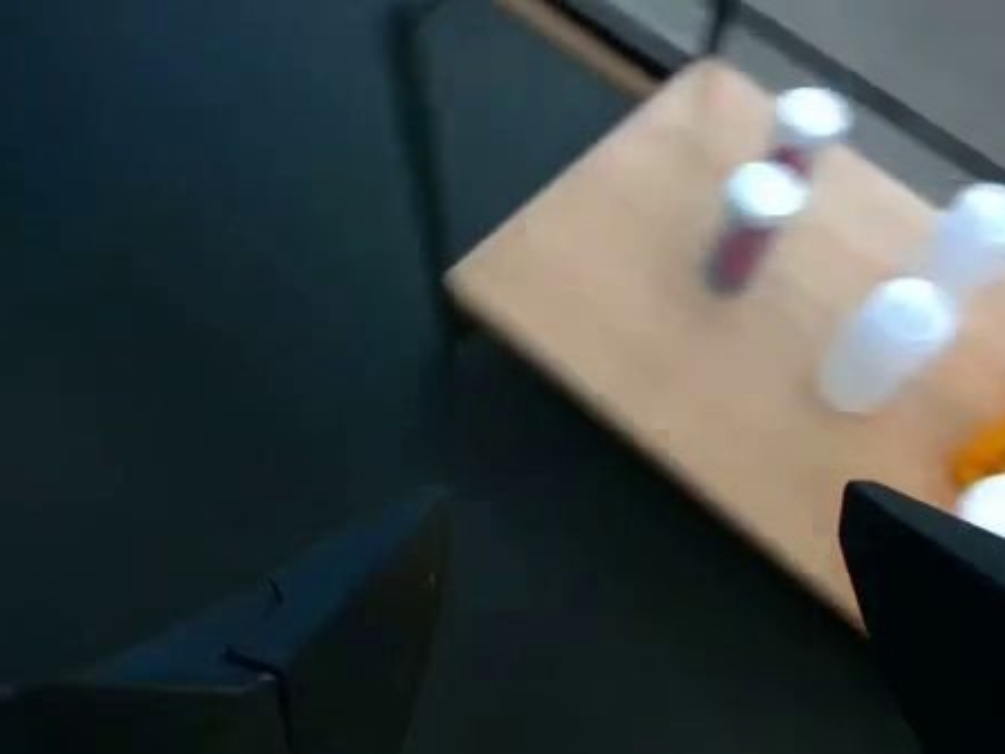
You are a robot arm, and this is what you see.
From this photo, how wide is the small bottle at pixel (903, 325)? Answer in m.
0.030 m

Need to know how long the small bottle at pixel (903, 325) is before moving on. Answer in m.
0.063 m

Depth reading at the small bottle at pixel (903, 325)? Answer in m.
0.259 m

